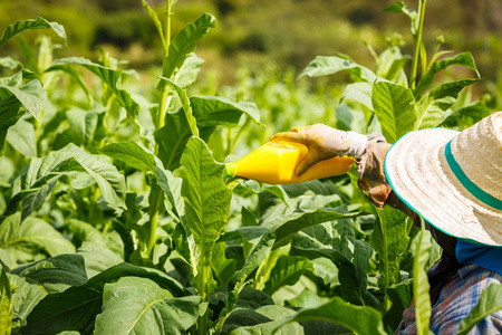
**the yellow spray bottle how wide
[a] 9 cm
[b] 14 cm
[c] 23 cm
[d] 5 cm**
[a]

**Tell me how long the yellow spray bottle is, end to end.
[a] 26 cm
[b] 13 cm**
[a]

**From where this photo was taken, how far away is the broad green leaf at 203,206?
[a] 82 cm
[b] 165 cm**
[b]

